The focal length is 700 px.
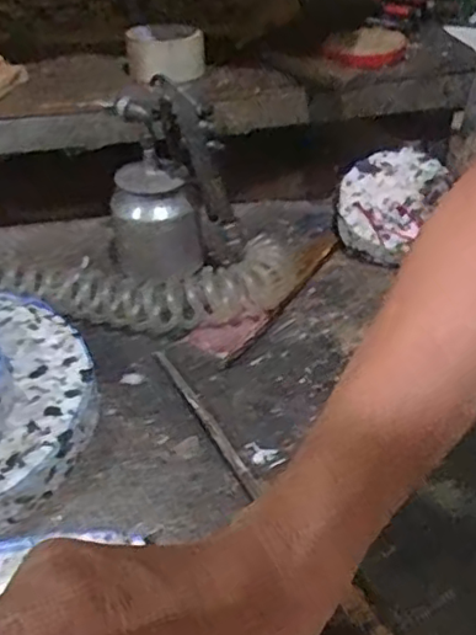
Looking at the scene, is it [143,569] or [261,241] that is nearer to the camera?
[143,569]

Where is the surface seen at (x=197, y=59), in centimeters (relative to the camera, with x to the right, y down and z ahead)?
(-4.9, -31.4, 86.5)

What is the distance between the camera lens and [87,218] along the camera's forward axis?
38.24 inches

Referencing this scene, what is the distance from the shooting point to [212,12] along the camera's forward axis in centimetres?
93.4

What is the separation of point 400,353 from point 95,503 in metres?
0.400

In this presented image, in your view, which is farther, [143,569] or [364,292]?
[364,292]

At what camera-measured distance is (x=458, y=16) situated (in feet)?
3.441

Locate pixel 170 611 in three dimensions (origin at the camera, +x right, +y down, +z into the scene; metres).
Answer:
(-0.019, 0.084, 0.201)

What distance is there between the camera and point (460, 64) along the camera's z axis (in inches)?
34.11

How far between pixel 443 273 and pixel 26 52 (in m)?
0.861

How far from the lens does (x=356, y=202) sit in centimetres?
86.2

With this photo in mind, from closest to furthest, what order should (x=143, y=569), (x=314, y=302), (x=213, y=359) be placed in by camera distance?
1. (x=143, y=569)
2. (x=213, y=359)
3. (x=314, y=302)

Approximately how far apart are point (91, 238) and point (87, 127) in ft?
0.541

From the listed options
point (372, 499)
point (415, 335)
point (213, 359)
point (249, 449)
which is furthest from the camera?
point (213, 359)

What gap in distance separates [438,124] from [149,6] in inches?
16.63

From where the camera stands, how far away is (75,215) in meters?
0.977

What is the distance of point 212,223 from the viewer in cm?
79.7

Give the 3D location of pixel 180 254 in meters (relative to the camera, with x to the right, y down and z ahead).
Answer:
(-0.066, -0.073, 0.812)

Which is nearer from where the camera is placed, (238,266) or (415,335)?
(415,335)

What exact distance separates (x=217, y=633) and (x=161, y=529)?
38.6 centimetres

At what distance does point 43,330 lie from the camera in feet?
2.371

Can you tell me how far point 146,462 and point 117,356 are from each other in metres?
0.151

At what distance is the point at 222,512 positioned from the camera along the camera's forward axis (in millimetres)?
584
